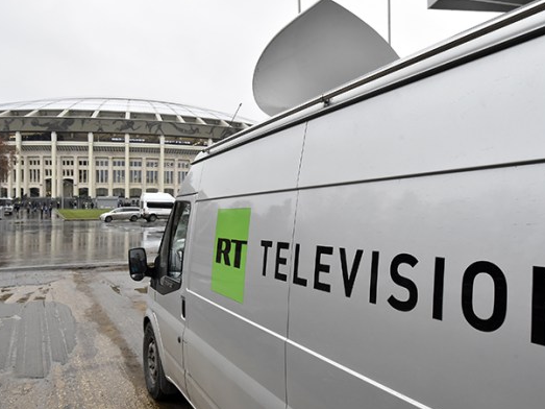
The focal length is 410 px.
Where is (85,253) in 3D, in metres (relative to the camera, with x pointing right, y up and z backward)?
(-6.66, -1.73, -14.48)

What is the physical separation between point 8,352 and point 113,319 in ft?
5.16

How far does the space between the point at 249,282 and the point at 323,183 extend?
75cm

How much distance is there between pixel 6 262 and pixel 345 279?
44.4 ft

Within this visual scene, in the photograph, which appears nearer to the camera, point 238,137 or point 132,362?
point 238,137

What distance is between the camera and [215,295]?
8.51ft

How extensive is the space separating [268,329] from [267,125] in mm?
1144

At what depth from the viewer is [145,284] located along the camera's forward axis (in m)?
9.07

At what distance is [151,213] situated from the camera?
128 feet

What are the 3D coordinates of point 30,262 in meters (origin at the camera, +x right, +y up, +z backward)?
(-7.26, -1.74, -12.15)

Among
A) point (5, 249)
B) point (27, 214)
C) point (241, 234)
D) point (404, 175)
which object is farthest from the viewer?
point (27, 214)

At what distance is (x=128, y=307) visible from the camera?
278 inches

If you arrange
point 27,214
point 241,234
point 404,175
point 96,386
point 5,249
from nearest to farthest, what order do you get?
point 404,175, point 241,234, point 96,386, point 5,249, point 27,214

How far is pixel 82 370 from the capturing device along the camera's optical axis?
4.32 meters

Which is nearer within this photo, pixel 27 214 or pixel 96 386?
pixel 96 386

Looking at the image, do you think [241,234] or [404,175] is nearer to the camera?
[404,175]

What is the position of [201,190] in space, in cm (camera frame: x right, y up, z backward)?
(-55, 11, -314)

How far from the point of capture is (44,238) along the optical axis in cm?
2004

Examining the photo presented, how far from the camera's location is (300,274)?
1.81 metres

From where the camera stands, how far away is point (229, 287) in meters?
2.40

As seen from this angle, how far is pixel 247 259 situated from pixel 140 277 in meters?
1.93

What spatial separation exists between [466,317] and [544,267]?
25 cm

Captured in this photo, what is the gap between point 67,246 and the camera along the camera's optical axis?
53.8 ft
